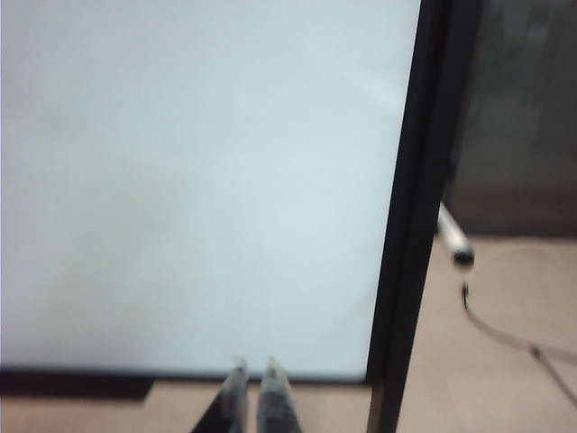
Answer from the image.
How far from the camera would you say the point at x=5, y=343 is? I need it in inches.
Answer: Approximately 16.6 inches.
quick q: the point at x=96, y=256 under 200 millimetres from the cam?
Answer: No.
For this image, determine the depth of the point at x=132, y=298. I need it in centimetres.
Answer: Approximately 39.7 centimetres.
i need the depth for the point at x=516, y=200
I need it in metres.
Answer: Approximately 2.214 metres.
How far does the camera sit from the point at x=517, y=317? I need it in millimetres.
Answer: Approximately 1722 millimetres.
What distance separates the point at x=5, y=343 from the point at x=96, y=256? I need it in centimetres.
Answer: Approximately 15.6 centimetres.
